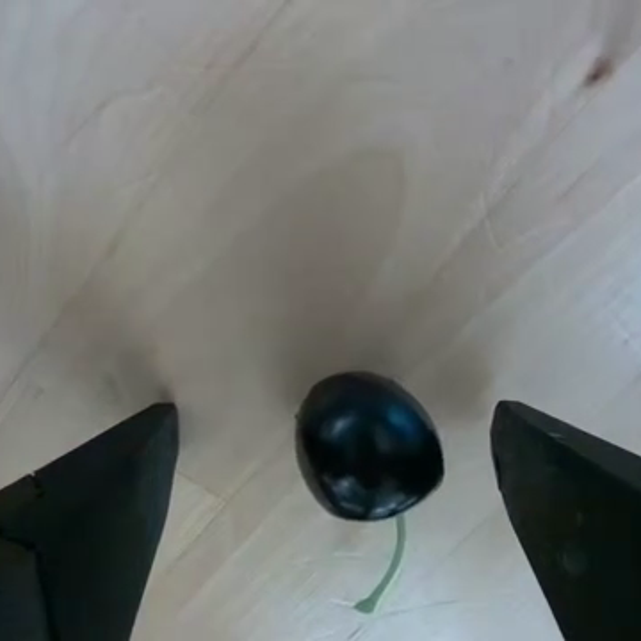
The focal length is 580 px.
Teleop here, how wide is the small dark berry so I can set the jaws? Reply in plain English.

To fit around the small dark berry, the fingers should spread 2.4 centimetres.

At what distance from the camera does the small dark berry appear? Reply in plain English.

The picture puts the small dark berry at a depth of 9.6 centimetres.

